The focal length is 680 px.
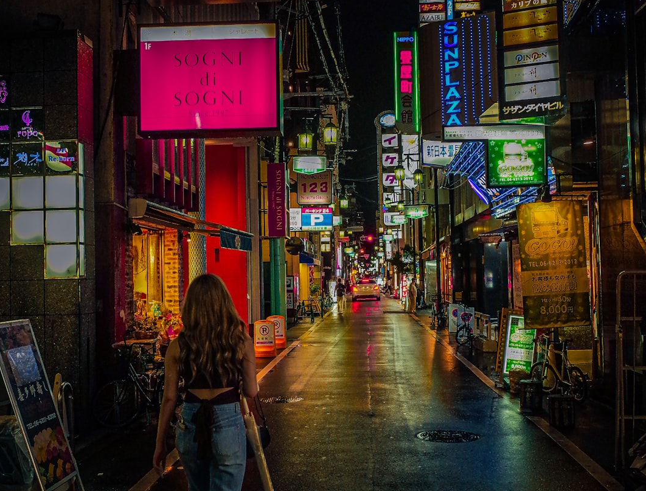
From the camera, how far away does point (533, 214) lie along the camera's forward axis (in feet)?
37.8

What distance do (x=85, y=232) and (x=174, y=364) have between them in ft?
22.4

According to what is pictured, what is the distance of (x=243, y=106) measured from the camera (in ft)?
37.5

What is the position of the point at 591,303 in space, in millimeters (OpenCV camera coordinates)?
(5221, 1135, 13158)

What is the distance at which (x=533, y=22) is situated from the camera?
12.8m

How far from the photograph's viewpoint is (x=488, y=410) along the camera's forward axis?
11486 millimetres

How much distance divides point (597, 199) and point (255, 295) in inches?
655

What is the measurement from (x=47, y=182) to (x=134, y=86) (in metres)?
2.44

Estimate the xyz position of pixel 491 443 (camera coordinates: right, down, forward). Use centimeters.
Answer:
(229, 268, 918)

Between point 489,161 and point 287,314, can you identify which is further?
point 287,314

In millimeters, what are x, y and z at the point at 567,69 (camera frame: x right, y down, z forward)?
(4378, -3155, 12104)

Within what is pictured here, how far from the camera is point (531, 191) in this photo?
16.8m

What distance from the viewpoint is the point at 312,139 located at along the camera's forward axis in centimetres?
2792

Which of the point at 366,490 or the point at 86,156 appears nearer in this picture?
the point at 366,490

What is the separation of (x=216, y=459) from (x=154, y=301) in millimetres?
12201

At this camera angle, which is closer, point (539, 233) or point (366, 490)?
point (366, 490)

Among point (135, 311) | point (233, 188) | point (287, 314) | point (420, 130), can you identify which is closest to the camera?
point (135, 311)

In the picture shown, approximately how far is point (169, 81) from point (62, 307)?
164 inches

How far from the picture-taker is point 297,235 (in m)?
46.1

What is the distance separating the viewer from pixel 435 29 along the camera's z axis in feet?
61.7

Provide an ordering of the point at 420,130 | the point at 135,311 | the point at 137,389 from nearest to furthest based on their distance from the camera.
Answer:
the point at 137,389 → the point at 135,311 → the point at 420,130

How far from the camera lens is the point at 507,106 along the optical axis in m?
13.2

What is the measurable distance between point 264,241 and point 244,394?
29193mm
